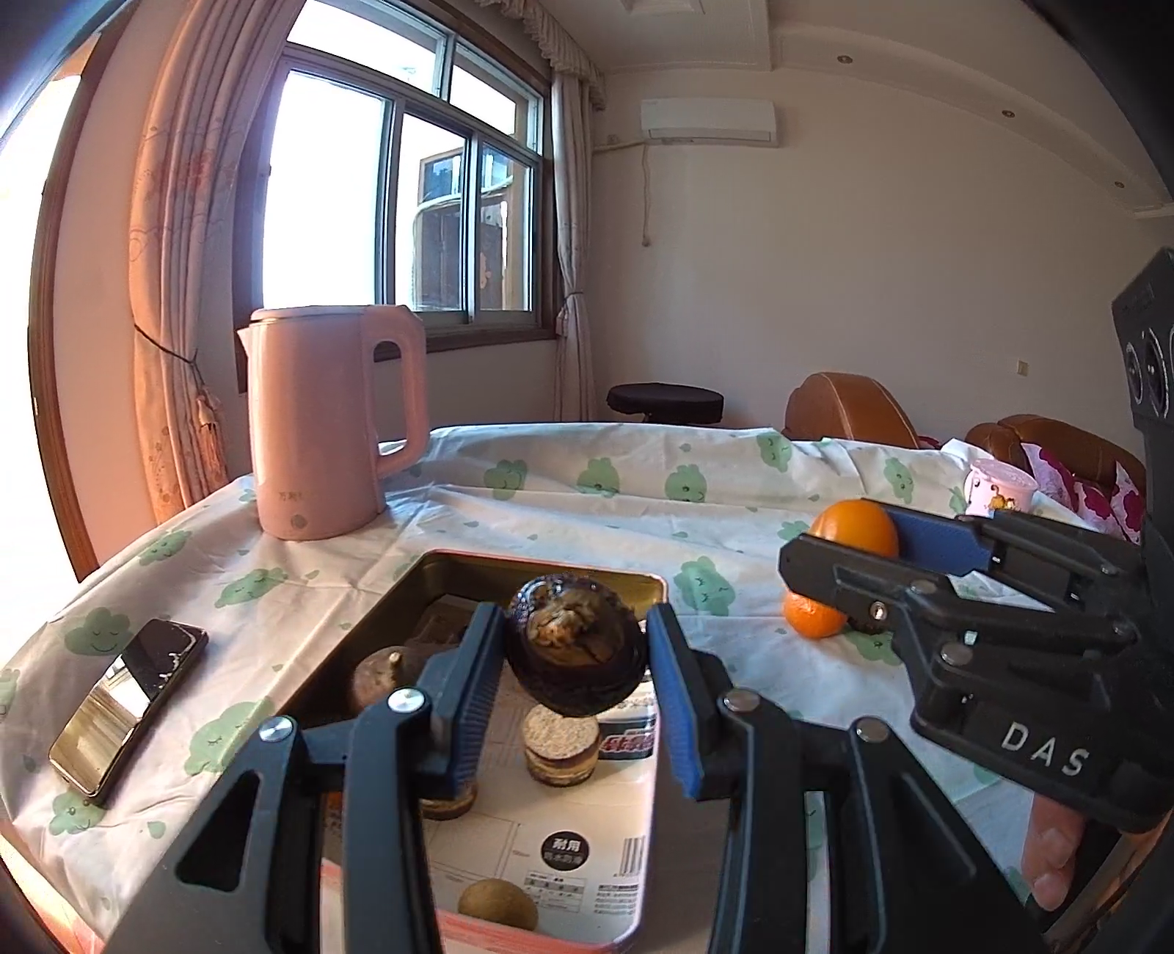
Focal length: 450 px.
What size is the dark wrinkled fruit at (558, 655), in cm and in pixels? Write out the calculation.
Actual size ≈ 3.4 cm
Opposite edges: (525, 688), (619, 599)
Size in the image = sqrt((619 - 525)^2 + (688 - 599)^2) = 129 px
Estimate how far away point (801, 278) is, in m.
2.045
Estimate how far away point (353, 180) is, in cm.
105.8
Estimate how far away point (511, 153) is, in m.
1.720
